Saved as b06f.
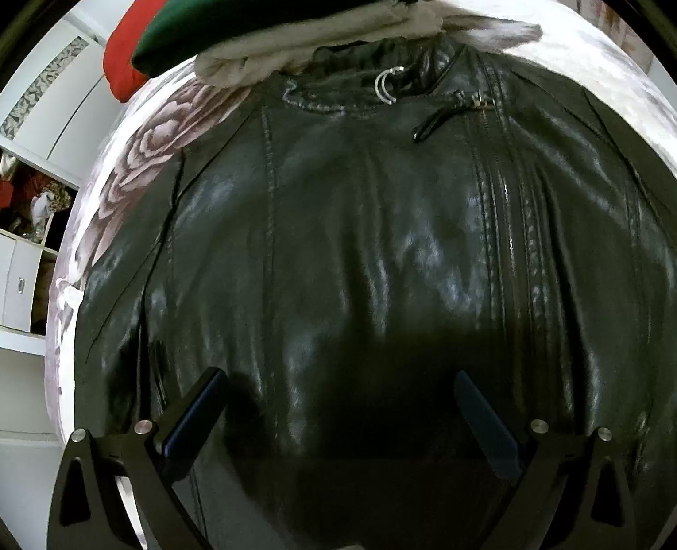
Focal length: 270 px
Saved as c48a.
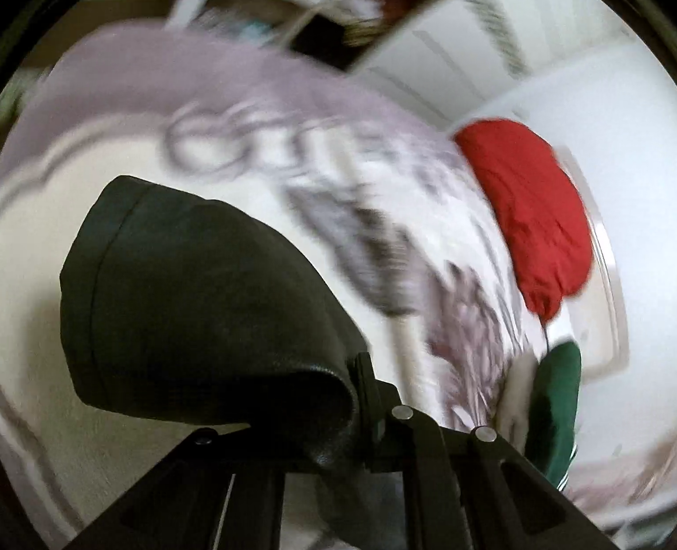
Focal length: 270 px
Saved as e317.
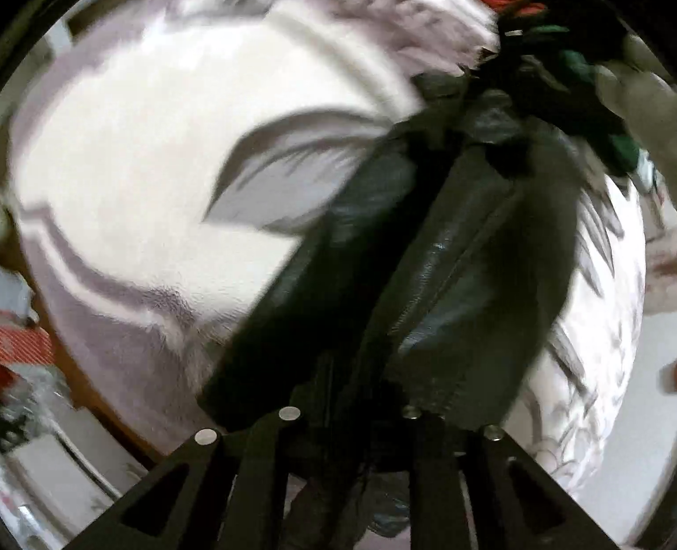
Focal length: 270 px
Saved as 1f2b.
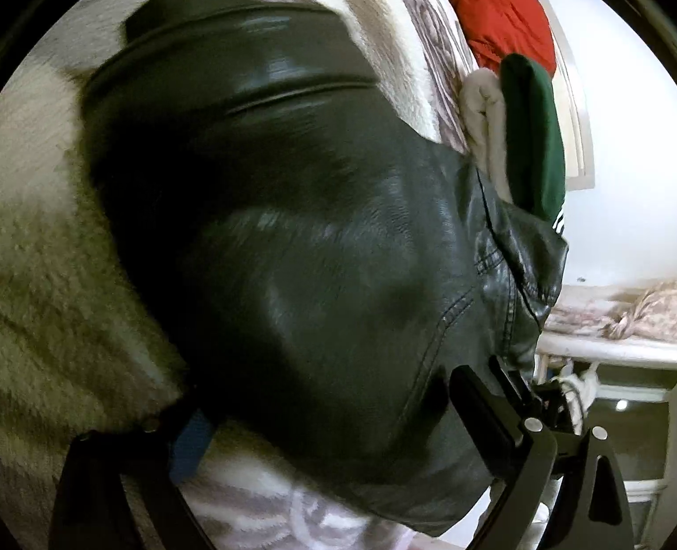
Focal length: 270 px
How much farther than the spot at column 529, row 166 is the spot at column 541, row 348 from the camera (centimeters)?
82.2 centimetres

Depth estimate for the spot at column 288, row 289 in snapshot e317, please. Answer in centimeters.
19.8 centimetres

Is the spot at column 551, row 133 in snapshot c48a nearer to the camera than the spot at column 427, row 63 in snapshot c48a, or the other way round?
The spot at column 427, row 63 in snapshot c48a

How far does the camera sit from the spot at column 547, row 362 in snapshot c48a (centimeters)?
53.7 centimetres

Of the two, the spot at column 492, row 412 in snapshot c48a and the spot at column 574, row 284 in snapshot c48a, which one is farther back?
The spot at column 574, row 284 in snapshot c48a

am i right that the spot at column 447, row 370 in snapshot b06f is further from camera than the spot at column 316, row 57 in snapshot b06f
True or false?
False

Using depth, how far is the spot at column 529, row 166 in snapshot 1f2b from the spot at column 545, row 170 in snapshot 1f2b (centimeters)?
3.1 centimetres

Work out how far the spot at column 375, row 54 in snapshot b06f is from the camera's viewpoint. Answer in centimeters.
22.1 centimetres

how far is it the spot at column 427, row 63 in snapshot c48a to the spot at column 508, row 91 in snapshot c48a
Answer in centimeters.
76.0 centimetres

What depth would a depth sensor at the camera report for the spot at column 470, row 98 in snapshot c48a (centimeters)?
137.6 centimetres

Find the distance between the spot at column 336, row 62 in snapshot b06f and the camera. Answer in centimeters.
23.5 centimetres

